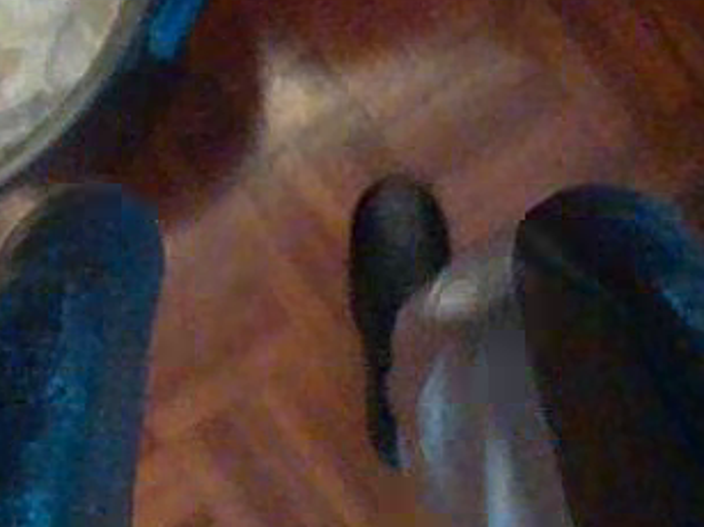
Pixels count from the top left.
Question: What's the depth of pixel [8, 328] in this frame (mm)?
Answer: 68 millimeters

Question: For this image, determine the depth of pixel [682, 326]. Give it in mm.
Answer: 75 millimeters

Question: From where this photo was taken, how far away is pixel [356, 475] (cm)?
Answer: 65.7 centimeters

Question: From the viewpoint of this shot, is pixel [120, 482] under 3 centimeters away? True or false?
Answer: False

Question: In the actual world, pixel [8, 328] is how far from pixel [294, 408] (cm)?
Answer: 59.3 centimeters

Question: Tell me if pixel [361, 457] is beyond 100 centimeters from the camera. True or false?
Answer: False

